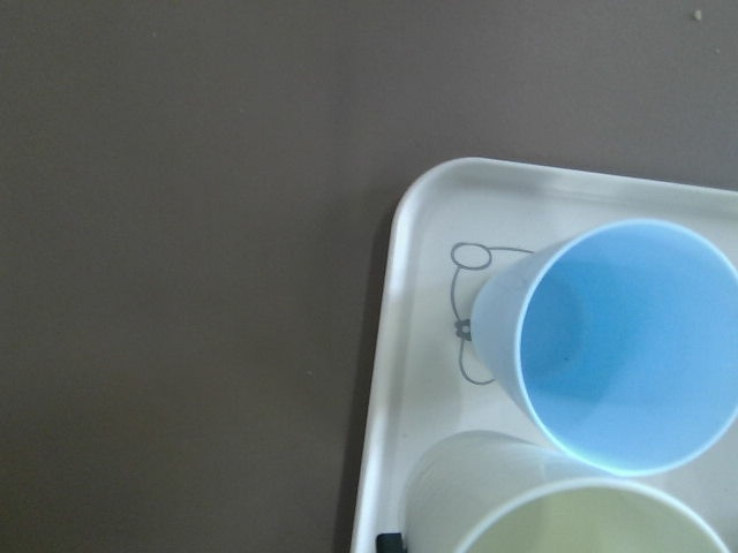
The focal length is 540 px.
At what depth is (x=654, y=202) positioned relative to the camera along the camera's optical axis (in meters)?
0.253

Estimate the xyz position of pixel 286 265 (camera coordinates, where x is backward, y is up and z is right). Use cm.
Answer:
(-24.4, 0.6, -3.8)

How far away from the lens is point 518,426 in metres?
0.255

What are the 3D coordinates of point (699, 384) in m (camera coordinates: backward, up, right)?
(-0.185, -0.036, 0.114)

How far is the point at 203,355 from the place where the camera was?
24.2 centimetres

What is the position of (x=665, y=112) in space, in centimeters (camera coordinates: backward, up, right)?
(-25.5, 8.0, 14.1)

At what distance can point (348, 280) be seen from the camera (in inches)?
9.69

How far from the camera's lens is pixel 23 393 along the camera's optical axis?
0.237 metres

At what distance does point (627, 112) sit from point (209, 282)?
0.211 m

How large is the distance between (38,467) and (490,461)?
19.7cm

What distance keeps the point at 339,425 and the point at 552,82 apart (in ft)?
0.619

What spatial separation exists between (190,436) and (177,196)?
0.108 meters

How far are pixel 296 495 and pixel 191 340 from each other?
86 millimetres

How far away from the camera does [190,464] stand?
0.794 ft

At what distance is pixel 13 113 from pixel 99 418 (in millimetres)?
141

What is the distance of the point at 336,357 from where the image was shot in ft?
0.807

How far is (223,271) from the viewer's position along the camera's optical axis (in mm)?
242

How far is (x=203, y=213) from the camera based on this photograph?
242mm
